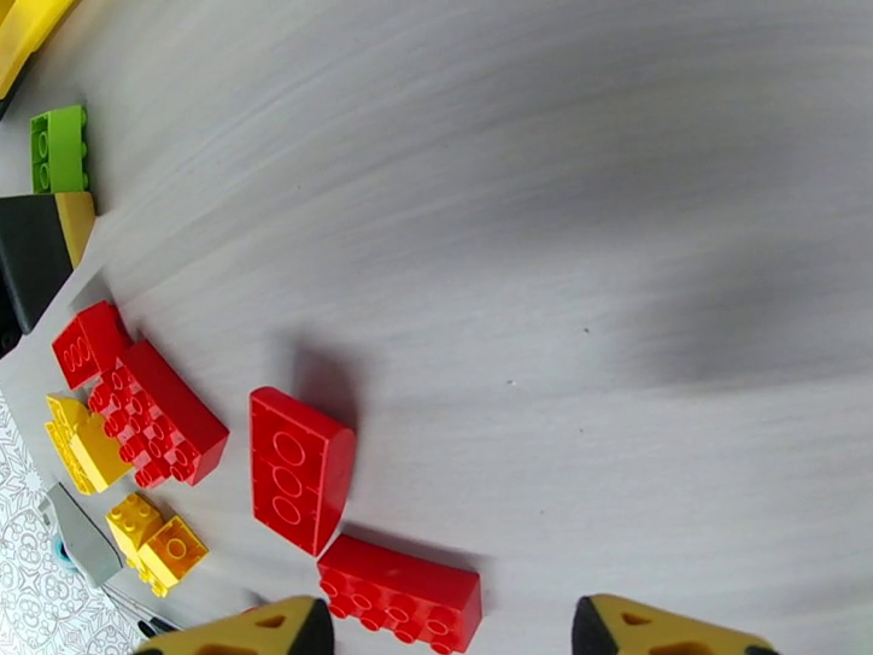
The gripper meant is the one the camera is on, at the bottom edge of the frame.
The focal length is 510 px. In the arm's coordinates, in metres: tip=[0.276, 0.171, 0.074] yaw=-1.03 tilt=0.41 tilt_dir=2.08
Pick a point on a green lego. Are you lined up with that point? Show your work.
Green lego: at (60, 150)
Going straight down, the gripper lands at: (557, 450)
Error right in the picture ~ -0.205 m
Error up in the picture ~ 0.105 m
Picture right, in the arm's axes = (cos(yaw), sin(yaw)) = (cos(-1.03), sin(-1.03)) = (0.515, -0.857)
Picture up, in the arm's axes = (-sin(yaw), cos(yaw)) = (0.857, 0.515)
Move = error right * picture right + error up * picture up = -0.205 * (0.515, -0.857) + 0.105 * (0.857, 0.515) = (-0.016, 0.230) m
New position = tip + move = (0.276, 0.171) + (-0.016, 0.230) = (0.260, 0.401) m
Length of the move = sqrt((-0.016)**2 + 0.230**2) = 0.231 m
Lined up (within 0.02 m)? 0.231 >= 0.02, so no
